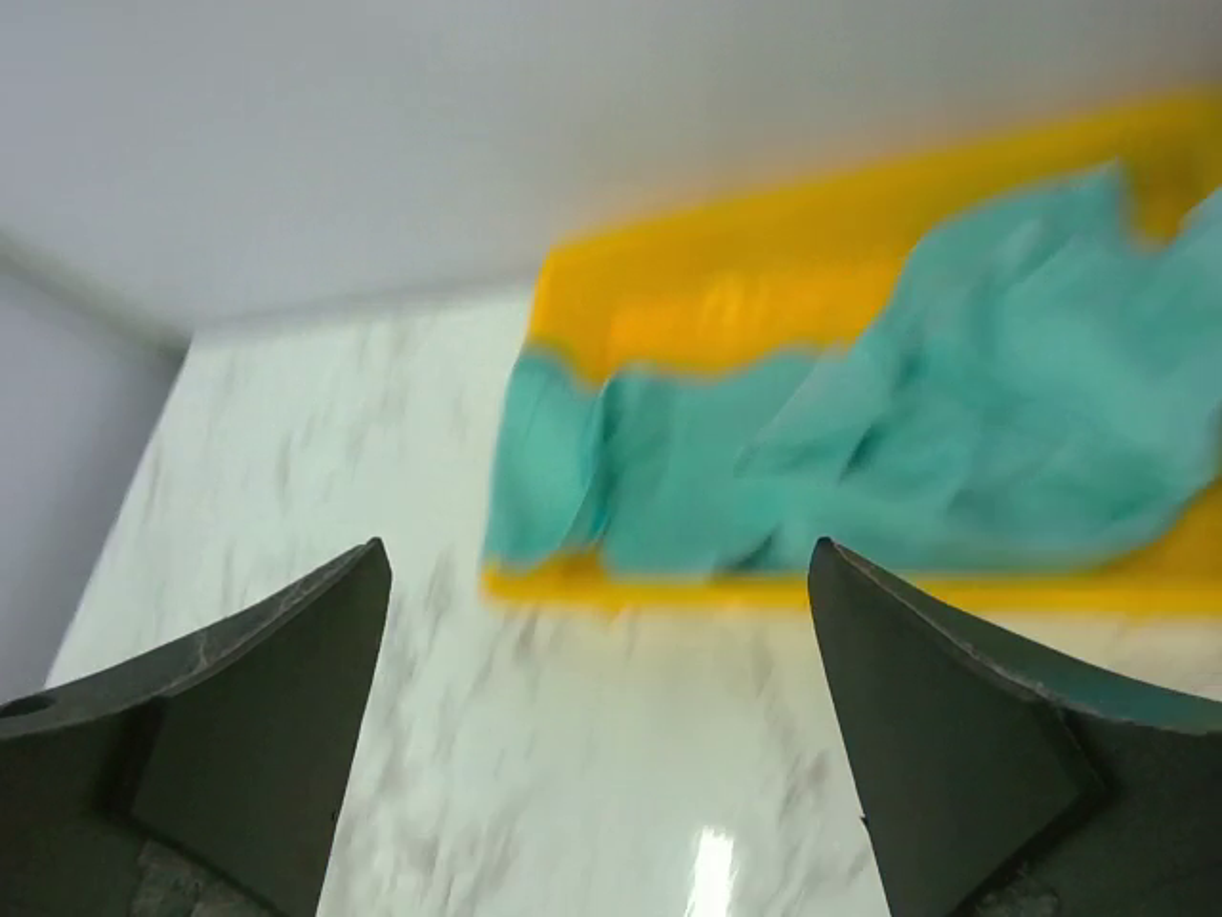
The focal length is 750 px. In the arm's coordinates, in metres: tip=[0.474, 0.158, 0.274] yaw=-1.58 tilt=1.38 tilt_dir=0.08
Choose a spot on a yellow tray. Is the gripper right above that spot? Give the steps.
Yellow tray: pixel (728, 281)
Spot straight below the gripper: (846, 736)
Error right in the image ≈ -0.029 m
Error up in the image ≈ 0.286 m
Image right, in the arm's axes = (cos(yaw), sin(yaw)) = (cos(-1.58), sin(-1.58)) = (-0.009, -1.000)
Image up, in the arm's axes = (-sin(yaw), cos(yaw)) = (1.000, -0.009)
Move = error right · image right + error up · image up = -0.029 · (-0.009, -1.000) + 0.286 · (1.000, -0.009) = (0.286, 0.026) m
New position = tip + move = (0.474, 0.158) + (0.286, 0.026) = (0.760, 0.184) m
Length of the move = √(0.286² + 0.026²) = 0.287 m
Lined up (within 0.02 m)? 0.287 ≥ 0.02, so no
